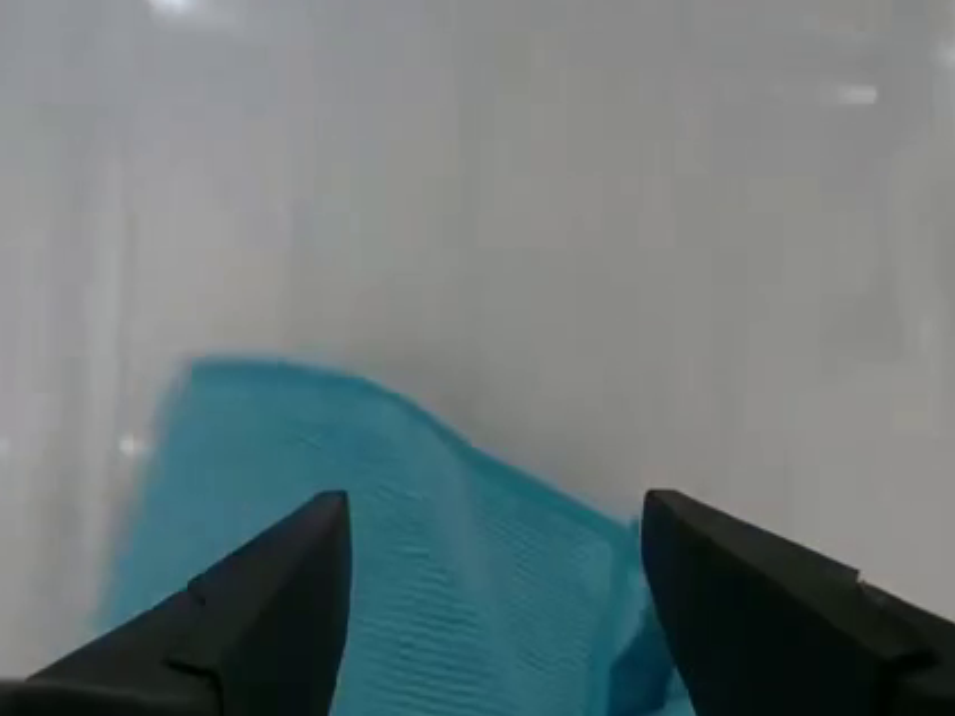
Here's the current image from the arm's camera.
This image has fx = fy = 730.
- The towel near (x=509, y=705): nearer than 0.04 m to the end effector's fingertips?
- no
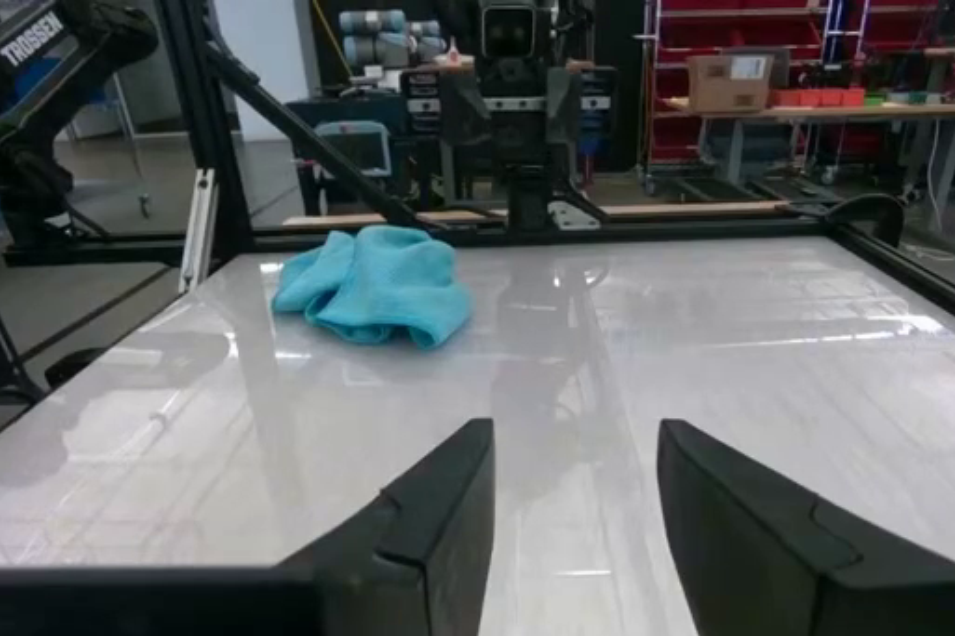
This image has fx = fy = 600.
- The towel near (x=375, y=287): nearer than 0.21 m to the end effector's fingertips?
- no
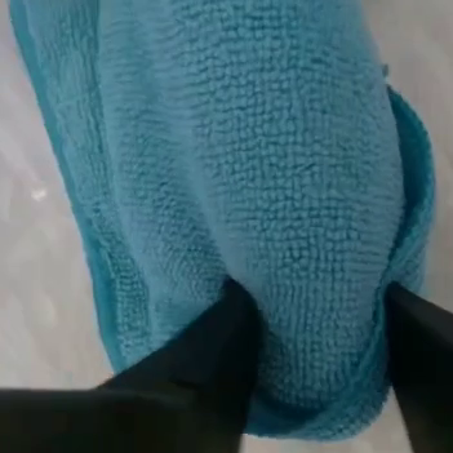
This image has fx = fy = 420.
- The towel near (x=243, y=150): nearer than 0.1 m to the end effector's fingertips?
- yes
